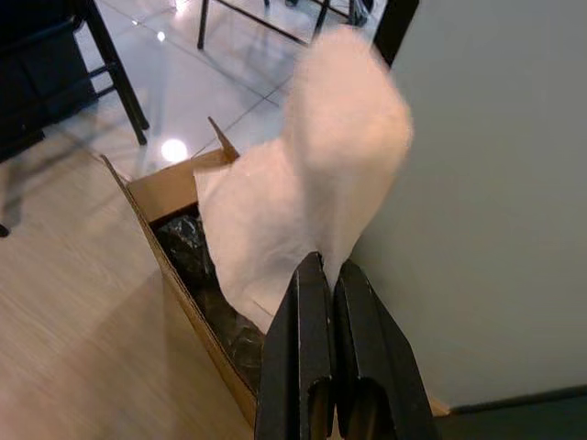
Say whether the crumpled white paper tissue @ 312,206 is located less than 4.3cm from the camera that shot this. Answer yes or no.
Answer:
No
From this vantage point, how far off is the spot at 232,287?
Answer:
Around 14.3cm
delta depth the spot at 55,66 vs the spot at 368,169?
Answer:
Around 77.5cm
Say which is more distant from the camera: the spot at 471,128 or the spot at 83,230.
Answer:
The spot at 83,230
